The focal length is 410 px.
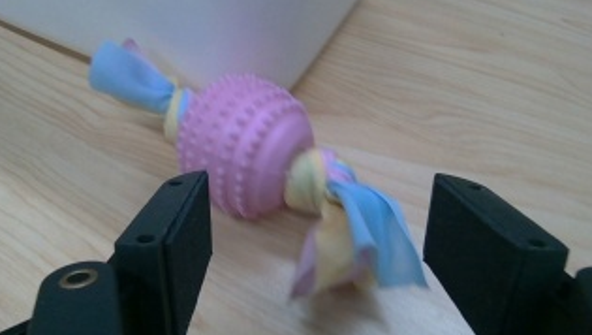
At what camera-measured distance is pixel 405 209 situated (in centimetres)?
19.4

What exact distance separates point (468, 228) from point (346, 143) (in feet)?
0.43

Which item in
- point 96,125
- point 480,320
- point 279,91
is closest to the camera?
point 480,320

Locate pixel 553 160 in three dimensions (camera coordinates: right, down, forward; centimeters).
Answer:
(13.5, -0.3, 21.7)

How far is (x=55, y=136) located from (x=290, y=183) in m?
0.13

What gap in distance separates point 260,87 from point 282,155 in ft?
0.10

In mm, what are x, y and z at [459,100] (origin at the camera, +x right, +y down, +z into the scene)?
(94, -38, 241)

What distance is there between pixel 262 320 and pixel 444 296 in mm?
76

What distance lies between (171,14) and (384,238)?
127 millimetres

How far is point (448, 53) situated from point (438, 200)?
19.4cm

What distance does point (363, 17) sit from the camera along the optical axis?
0.28 metres

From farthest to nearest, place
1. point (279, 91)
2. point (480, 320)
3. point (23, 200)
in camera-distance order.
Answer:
point (23, 200) > point (279, 91) > point (480, 320)

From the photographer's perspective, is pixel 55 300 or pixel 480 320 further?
pixel 480 320

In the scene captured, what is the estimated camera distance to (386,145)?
217 mm

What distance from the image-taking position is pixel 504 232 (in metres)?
0.08

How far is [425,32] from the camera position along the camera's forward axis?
10.91 inches

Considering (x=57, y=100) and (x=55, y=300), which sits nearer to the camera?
(x=55, y=300)

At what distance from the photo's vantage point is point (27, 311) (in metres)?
0.15

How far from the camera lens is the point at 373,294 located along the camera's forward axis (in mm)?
168

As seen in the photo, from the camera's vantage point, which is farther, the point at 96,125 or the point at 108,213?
the point at 96,125

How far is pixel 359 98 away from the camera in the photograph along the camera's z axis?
0.24 metres

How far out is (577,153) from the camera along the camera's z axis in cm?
22.1

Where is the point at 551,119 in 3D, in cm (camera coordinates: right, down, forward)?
(14.5, -2.7, 23.6)
